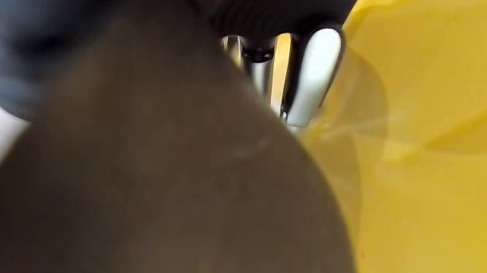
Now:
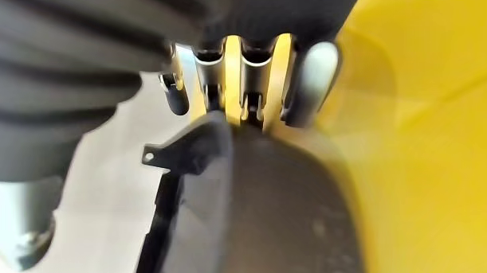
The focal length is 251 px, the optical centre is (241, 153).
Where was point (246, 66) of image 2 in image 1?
on the gripper
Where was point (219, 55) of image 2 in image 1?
on the gripper
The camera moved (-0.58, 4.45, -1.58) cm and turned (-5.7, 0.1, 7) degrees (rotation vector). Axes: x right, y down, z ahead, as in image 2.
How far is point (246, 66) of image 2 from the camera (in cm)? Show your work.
Same point in image 1: it moves with the camera, so can't triangulate
Depth ≈ 10.5 cm
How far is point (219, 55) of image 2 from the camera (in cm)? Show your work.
Same point in image 1: it moves with the camera, so can't triangulate
Depth ≈ 11.6 cm
